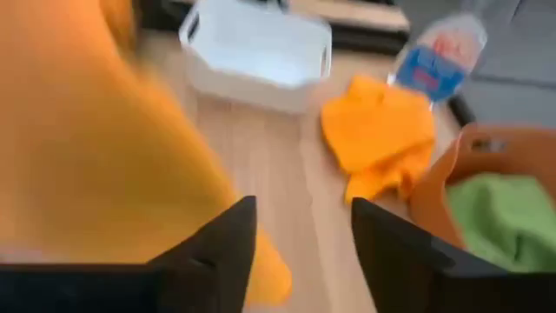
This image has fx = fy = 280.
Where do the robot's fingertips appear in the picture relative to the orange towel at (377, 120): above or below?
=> below
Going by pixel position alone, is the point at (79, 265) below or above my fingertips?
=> below
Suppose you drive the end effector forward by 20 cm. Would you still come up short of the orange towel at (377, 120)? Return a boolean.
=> true
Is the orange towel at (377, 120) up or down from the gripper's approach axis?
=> down
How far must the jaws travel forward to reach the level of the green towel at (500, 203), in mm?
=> approximately 166 mm
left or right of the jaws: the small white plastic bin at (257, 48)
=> left
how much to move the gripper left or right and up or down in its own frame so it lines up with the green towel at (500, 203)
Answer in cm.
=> 22.5 cm to the right; 9.5 cm down
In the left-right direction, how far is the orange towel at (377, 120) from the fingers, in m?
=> 0.116 m to the right
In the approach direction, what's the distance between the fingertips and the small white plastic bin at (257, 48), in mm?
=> approximately 390 mm
